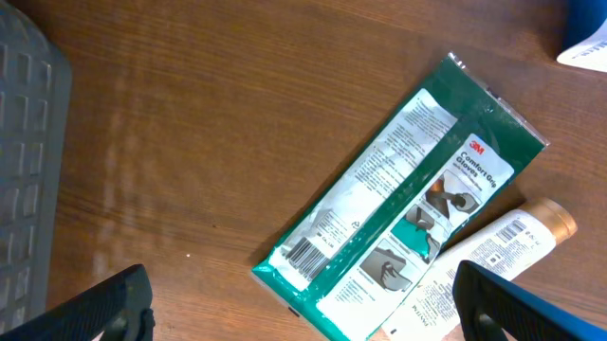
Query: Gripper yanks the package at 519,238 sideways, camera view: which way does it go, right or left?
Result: Left
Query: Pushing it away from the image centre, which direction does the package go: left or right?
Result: Right
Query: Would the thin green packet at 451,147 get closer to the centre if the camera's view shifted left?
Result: No
